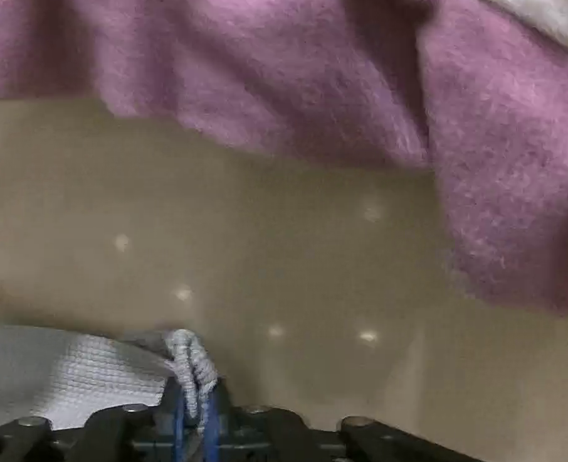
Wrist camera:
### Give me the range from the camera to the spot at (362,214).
That's 134 millimeters.

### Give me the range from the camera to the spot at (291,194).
That's 141 millimeters.

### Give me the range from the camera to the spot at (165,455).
That's 86 millimeters.

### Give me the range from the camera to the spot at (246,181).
That's 145 millimeters.

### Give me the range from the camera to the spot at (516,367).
That's 136 millimeters.

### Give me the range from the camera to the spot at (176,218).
That's 166 millimeters.

